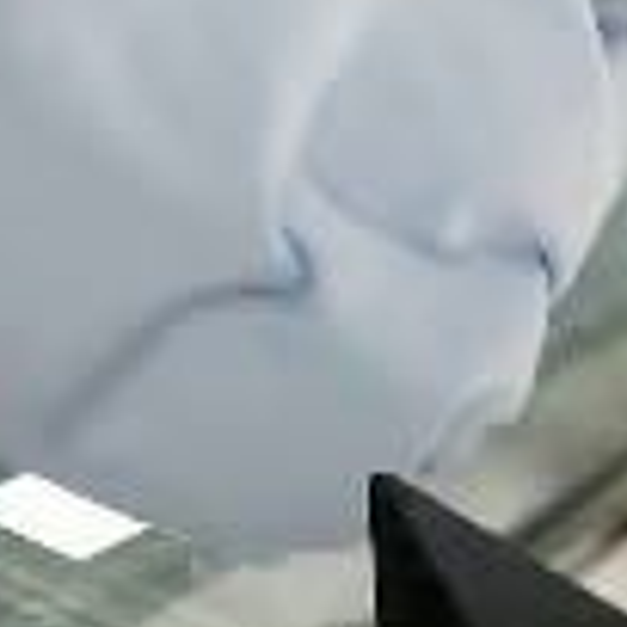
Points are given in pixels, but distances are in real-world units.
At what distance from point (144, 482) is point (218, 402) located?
1.25 inches

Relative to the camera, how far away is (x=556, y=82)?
498 mm

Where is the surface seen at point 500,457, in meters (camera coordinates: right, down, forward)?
(0.063, 0.049, 0.503)

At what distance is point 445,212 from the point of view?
462 mm

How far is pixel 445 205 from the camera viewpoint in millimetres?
462

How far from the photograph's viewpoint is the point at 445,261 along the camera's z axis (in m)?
0.47

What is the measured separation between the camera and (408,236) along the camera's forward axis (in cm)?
45.0

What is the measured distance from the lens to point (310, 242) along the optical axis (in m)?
0.42

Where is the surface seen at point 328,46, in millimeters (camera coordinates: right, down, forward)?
(4, -74, 409)

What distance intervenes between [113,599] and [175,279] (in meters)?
0.08

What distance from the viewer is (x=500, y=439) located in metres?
0.50

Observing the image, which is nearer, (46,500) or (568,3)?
(46,500)

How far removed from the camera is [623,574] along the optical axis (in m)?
0.54

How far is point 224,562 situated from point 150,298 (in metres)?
0.08

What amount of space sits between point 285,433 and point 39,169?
11.8cm

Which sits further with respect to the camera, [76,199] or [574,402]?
[574,402]

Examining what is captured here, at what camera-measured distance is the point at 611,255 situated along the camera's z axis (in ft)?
1.78

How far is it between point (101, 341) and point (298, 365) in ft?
0.25

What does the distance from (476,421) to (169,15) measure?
19.3cm

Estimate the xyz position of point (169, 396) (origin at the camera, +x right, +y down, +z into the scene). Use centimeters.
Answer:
(-3.8, 2.2, 38.3)
